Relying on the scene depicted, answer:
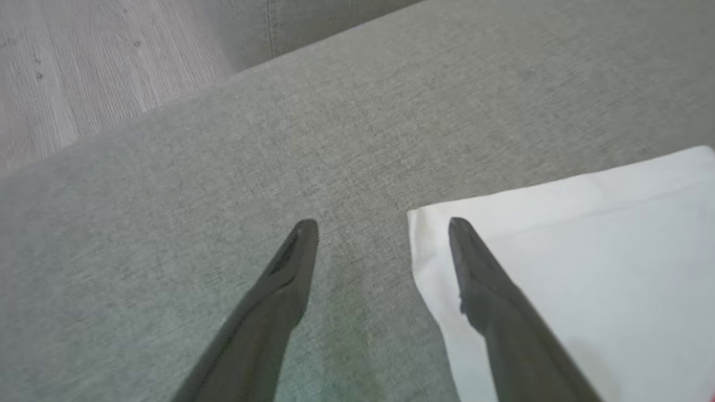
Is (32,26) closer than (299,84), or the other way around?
(299,84)

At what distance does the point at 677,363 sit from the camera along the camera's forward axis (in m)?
0.104

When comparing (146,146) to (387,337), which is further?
(146,146)

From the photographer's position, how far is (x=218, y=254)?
0.397ft

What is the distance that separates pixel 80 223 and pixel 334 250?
99 millimetres

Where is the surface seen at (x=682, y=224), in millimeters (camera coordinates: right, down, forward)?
(126, 9, 115)

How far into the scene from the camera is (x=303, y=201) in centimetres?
12.6

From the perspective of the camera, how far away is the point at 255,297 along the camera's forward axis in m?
0.076

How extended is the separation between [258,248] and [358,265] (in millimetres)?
37

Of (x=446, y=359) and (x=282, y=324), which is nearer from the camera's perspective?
(x=282, y=324)

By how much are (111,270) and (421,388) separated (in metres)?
0.116

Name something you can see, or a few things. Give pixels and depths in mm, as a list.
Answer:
- white sleeve [623, 248]: 113 mm

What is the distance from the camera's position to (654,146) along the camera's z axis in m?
0.127

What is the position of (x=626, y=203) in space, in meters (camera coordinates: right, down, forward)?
(0.104, 0.001, 0.118)

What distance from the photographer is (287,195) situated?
12.7 cm

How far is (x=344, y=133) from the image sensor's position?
135 millimetres

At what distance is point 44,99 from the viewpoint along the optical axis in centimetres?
53.5

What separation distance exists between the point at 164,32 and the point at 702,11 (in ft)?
2.238
